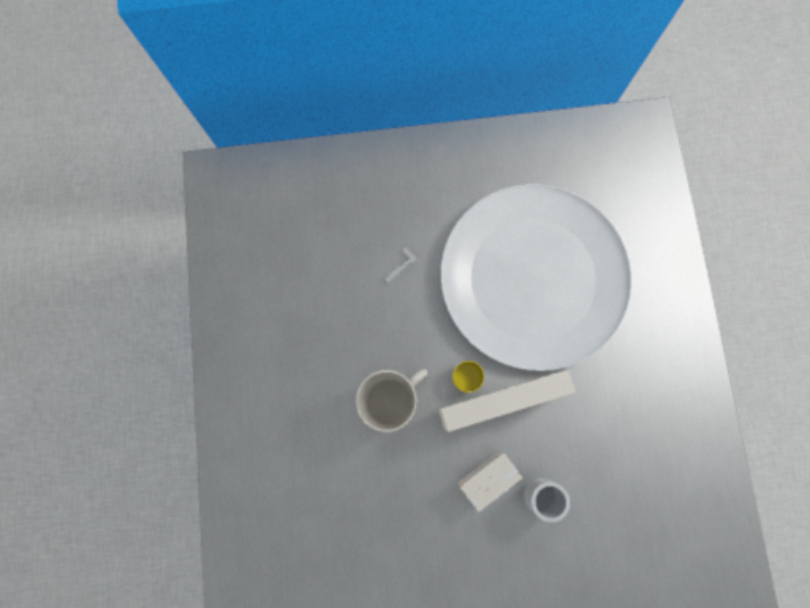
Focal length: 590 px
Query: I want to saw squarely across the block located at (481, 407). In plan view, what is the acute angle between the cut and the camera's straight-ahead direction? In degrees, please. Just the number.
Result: 17
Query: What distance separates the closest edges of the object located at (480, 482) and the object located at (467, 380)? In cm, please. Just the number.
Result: 9.0
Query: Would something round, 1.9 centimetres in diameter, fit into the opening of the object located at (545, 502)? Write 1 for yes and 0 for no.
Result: 1
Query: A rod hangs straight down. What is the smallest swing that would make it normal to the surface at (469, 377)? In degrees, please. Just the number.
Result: 1
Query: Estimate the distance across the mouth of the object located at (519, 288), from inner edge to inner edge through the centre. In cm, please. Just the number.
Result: 27.3
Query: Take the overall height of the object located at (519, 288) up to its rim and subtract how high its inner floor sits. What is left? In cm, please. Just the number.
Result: 2.3
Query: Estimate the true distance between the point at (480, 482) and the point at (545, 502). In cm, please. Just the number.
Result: 10.9
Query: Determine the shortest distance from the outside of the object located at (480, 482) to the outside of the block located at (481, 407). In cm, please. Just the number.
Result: 5.0
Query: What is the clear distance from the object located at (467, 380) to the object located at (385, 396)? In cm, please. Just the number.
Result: 3.9
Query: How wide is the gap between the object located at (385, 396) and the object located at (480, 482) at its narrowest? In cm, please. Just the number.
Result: 11.0
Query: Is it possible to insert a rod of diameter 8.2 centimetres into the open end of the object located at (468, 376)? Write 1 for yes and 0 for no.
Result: 0
